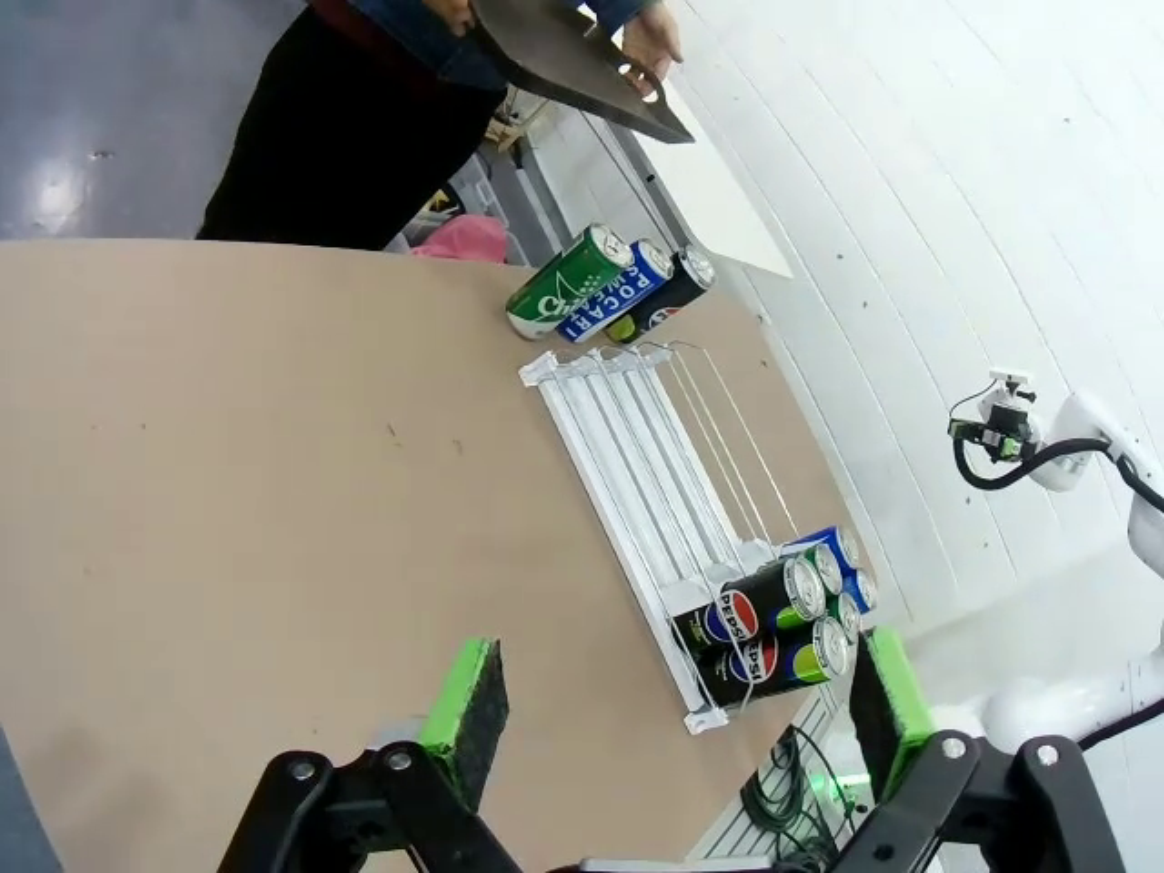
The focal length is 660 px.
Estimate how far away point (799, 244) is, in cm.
193.2
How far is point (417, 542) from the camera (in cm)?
45.1
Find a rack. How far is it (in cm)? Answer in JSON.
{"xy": [648, 419], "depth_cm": 73.3}
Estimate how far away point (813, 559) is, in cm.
57.8
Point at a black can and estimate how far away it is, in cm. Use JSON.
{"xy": [693, 280], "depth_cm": 68.9}
